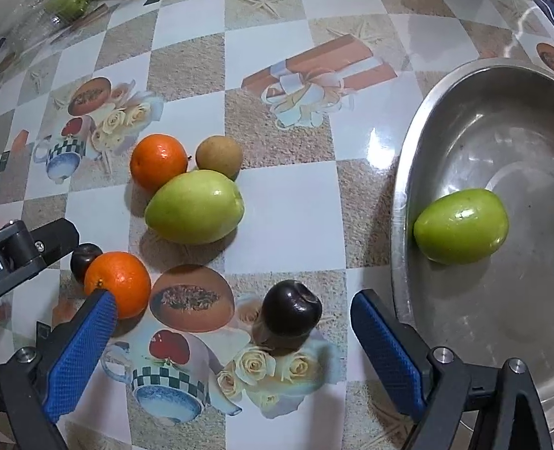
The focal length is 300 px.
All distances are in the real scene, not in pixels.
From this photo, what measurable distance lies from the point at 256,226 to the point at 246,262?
0.070ft

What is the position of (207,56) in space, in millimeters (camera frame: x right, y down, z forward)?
(-50, -130, 202)

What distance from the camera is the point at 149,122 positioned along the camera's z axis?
0.197 meters

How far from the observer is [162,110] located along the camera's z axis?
198 millimetres

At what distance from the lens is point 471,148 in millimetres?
160

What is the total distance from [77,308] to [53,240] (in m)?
0.083

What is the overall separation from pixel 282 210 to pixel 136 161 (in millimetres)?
89

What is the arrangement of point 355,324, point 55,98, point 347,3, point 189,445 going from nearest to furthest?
1. point 355,324
2. point 189,445
3. point 347,3
4. point 55,98

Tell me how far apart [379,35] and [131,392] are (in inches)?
11.90

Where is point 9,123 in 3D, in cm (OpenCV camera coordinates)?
(-30.8, -11.8, 23.5)

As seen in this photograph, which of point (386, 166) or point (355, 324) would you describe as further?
point (386, 166)

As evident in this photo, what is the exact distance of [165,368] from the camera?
15.9 cm

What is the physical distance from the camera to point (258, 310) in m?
0.161

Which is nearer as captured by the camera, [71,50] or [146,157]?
[146,157]

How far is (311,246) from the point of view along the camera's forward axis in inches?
6.49

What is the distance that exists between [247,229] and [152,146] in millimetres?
73

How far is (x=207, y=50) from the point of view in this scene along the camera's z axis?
20.4 cm

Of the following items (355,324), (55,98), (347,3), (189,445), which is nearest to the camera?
(355,324)

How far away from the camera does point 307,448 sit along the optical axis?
13.9cm

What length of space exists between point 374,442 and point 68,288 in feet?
0.748

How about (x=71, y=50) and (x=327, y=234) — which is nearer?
(x=327, y=234)

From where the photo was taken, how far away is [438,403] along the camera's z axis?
5.8 cm

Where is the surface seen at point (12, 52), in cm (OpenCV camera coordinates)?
(-41.7, -28.1, 28.6)
